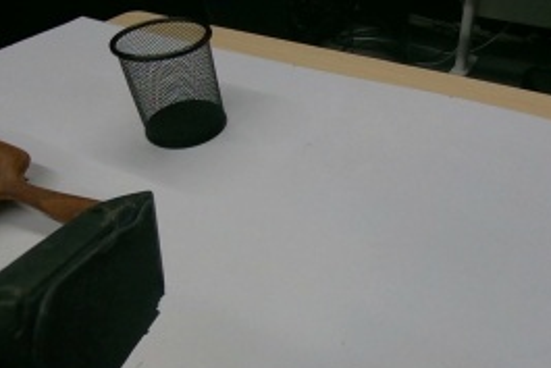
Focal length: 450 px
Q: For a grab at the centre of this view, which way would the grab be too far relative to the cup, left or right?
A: right
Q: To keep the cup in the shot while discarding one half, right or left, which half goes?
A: right
